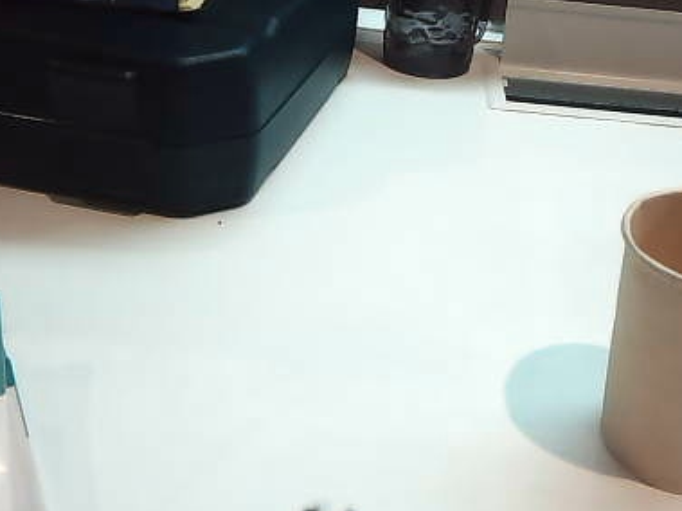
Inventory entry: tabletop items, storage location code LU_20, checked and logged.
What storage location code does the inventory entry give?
LU_20

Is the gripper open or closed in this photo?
It can't be told, because the gripper's jaws aren't clearly in view.

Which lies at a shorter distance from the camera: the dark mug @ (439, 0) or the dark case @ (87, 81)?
The dark case sits closer.

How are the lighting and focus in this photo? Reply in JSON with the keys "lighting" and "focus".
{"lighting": "bright, with the white surface nearly washed out", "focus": "slightly soft"}

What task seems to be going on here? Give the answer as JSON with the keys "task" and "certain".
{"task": "unclear; the camera is over a white surface with a few objects around its edges, and nothing is seen being handled", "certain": false}

